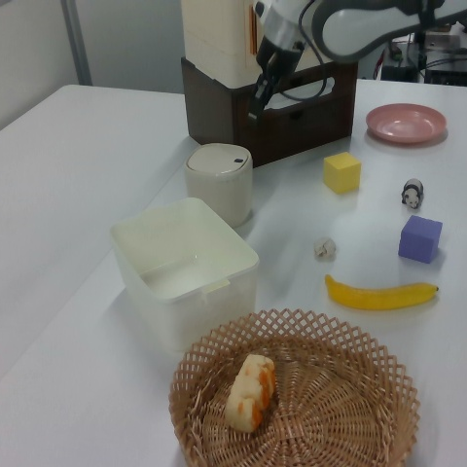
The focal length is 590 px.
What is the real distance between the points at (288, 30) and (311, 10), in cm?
4.8
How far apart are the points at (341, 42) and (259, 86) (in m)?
0.224
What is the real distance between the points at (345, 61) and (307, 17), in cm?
11.1
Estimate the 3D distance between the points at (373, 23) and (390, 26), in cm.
2.5
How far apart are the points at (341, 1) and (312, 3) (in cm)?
9.8
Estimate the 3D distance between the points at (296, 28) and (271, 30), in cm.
4.3
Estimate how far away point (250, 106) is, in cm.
108.7
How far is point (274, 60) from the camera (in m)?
1.018
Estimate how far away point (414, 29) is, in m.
0.840
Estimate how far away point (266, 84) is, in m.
1.051
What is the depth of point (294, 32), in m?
0.970
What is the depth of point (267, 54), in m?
1.021
